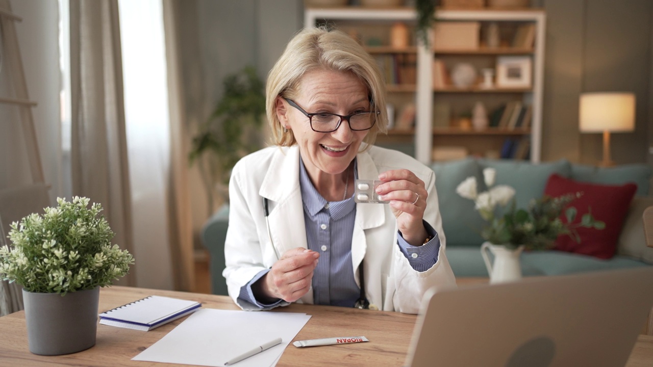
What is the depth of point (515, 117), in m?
4.715
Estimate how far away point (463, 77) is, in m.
4.727
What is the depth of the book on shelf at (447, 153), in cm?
478.1
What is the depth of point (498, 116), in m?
4.793
